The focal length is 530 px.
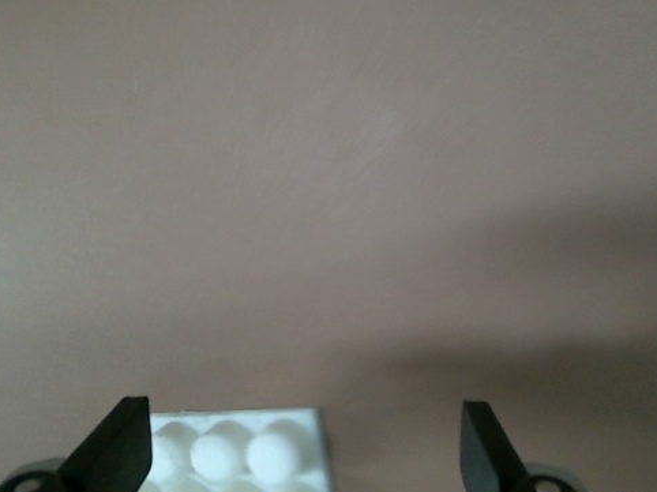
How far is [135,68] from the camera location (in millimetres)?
285

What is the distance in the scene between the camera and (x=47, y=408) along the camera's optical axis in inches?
13.50

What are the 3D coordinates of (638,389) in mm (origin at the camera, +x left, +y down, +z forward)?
(-131, 60, 220)

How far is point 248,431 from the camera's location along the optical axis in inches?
11.16

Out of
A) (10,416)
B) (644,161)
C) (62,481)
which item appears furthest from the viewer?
(10,416)

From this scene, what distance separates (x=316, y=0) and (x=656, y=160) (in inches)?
6.48

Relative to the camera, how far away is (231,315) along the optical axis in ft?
0.938

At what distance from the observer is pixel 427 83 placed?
0.233 metres

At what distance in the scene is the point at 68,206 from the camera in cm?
31.5

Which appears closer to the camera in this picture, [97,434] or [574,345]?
[97,434]

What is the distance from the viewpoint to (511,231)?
0.749 feet

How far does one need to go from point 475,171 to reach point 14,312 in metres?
0.297

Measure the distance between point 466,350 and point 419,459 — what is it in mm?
61

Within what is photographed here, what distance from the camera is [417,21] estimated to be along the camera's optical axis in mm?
230

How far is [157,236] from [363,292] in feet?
0.398

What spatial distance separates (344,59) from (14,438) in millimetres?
323

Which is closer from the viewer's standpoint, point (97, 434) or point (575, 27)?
point (97, 434)

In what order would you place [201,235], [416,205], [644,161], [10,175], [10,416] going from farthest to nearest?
1. [10,416]
2. [10,175]
3. [201,235]
4. [416,205]
5. [644,161]

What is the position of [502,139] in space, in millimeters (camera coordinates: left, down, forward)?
(-76, -46, 224)

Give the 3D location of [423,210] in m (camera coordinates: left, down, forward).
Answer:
(-0.044, -0.016, 0.242)

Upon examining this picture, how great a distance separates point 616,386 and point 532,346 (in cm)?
3.8

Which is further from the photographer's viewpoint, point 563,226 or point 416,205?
point 416,205

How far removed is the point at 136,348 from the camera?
311 millimetres
